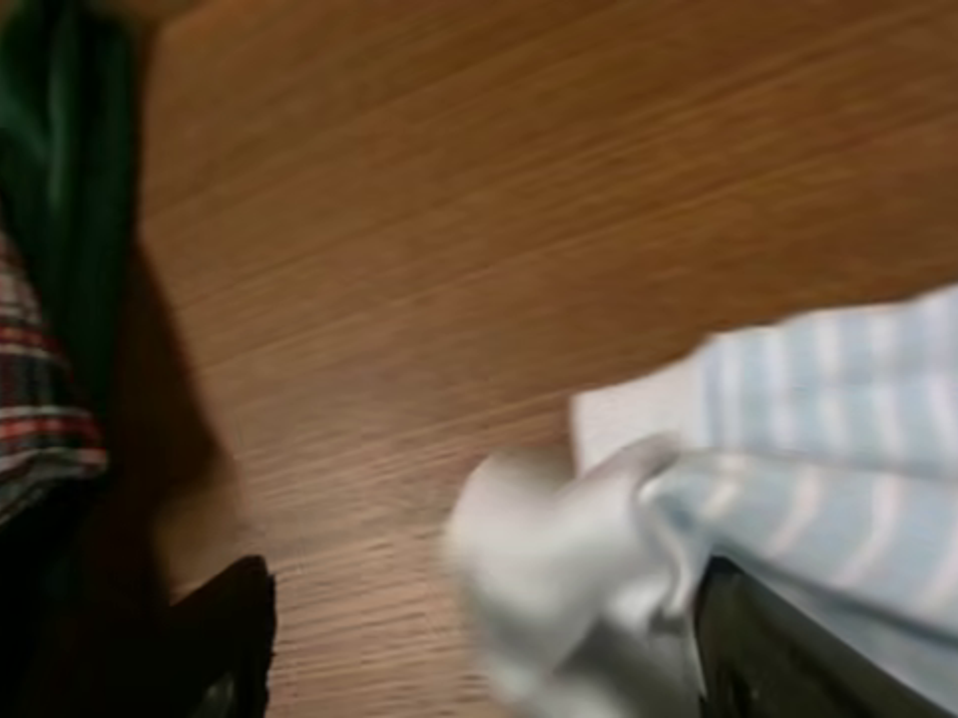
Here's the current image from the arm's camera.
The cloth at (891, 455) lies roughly 8.7 cm from the fingertips.
